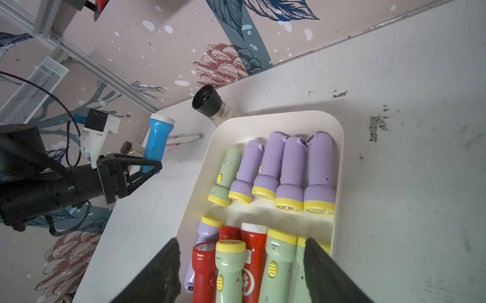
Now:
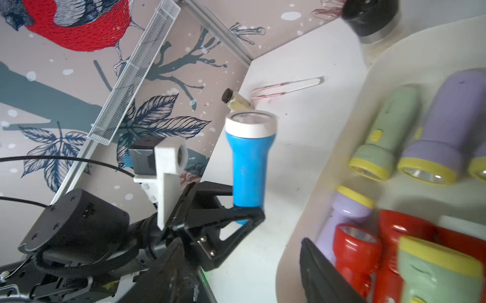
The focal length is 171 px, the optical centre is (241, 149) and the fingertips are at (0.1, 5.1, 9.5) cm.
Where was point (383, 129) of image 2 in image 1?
[222, 173]
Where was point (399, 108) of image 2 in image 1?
[229, 160]
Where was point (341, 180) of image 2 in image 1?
[204, 211]
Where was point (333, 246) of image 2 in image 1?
[192, 263]
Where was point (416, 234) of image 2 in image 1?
[231, 237]
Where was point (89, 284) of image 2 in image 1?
out of view
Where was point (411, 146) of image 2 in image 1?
[232, 184]
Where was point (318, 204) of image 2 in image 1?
[189, 233]
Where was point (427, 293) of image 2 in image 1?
[223, 270]
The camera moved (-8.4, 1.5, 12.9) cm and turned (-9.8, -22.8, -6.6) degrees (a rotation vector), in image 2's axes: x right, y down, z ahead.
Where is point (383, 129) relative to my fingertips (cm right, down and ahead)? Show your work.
In image 1: (222, 173)
Lens distortion: small
With the camera's turn undone = (222, 173) rotated by (9.8, 22.8, 6.6) degrees = (290, 145)
Shift in x = 290 − 383 = -93 px
Pixels from centre = 290 − 241 = 49 px
Depth = (focal length × move right − pixels from centre × move ahead) / shift = (171 × (-8.4) − 49 × 12.9) / (-93) = (-1436.4 − 632.1) / (-93) = -2068.5 / (-93) = 22.2 cm
Right of the camera = (x − centre x) × depth / focal length = (383 − 241) × 22.2 / 171 = 18.4 cm
Down from the camera = (y − centre y) × depth / focal length = (129 − 149) × 22.2 / 171 = -2.6 cm
Offset = (right, down, depth) − fingertips = (18.4, -2.6, 22.2) − (0.1, 5.1, 9.5) = (18.3, -7.7, 12.7) cm
Would closing now pinch that exact spot? no
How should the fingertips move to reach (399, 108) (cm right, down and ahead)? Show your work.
In image 1: (229, 160)
Lens distortion: small
With the camera's turn undone = (229, 160) rotated by (9.8, 22.8, 6.6) degrees = (300, 133)
Shift in x = 300 − 399 = -99 px
Pixels from centre = 300 − 241 = 59 px
Depth = (focal length × move right − pixels from centre × move ahead) / shift = (171 × (-8.4) − 59 × 12.9) / (-99) = (-1436.4 − 761.1) / (-99) = -2197.5 / (-99) = 22.2 cm
Right of the camera ≈ 20.6 cm
Down from the camera ≈ -5.1 cm
Offset = (right, down, depth) − fingertips = (20.6, -5.1, 22.2) − (0.1, 5.1, 9.5) = (20.5, -10.2, 12.7) cm
Would closing now pinch that exact spot? no
